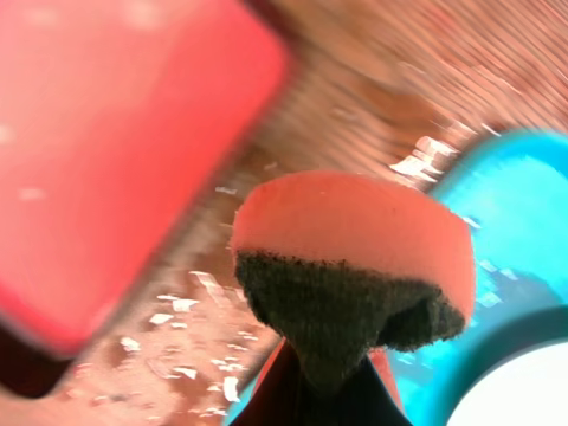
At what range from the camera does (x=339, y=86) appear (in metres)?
0.224

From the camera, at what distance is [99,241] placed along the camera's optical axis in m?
0.258

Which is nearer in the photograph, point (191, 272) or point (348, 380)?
point (348, 380)

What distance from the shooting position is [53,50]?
9.34 inches

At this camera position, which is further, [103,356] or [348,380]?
[103,356]

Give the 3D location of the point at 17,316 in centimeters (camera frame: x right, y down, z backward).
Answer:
(-17.6, 6.9, -27.1)

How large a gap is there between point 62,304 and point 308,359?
25.4cm

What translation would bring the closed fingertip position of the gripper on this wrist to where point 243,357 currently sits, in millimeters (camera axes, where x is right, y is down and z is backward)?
(-36, 65, -171)

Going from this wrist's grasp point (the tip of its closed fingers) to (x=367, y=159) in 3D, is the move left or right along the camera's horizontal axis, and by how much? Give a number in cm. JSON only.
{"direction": "right", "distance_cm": 4.2}

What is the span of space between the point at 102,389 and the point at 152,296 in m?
0.085

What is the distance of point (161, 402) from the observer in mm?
282

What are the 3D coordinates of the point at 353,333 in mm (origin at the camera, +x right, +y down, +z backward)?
(12, 21, -67)

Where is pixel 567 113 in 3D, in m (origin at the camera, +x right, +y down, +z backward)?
(0.165, -0.058, -0.208)

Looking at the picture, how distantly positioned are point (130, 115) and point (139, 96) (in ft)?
0.041

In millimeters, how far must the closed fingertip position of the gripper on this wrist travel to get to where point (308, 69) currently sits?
175

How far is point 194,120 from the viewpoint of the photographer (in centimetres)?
23.4

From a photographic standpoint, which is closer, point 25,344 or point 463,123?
point 463,123

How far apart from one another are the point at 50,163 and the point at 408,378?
0.268 meters

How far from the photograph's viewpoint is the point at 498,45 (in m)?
0.207

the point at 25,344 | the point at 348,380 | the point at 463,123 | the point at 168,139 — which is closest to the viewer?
the point at 348,380

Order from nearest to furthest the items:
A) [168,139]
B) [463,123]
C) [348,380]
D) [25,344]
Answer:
[348,380]
[463,123]
[168,139]
[25,344]

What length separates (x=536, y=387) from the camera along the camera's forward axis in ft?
0.759

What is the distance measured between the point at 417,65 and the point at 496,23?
49 millimetres

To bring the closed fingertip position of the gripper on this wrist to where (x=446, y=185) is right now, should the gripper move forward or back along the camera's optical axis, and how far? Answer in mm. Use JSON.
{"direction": "forward", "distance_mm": 130}

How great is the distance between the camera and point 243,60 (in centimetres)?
22.2

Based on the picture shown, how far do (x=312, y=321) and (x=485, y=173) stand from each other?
19.5 cm

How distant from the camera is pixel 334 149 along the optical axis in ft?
0.757
